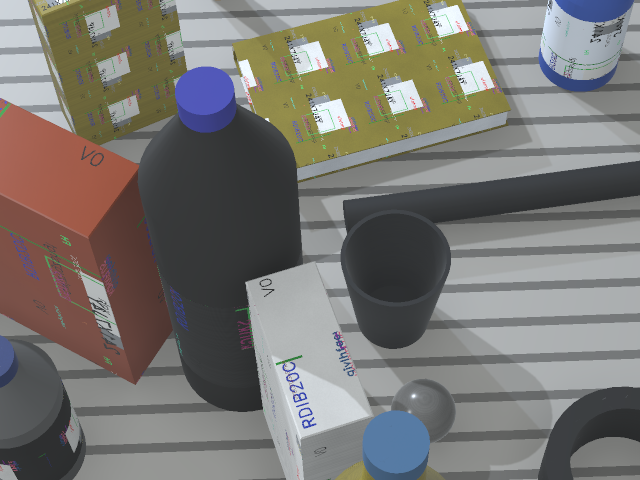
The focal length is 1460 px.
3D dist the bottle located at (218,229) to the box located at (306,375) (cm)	9
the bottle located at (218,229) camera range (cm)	78
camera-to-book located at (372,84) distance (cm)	109
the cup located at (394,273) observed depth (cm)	101
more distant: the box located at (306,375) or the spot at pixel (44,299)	spot at pixel (44,299)
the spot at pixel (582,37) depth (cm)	105
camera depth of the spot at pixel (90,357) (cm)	100
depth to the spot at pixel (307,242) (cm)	105
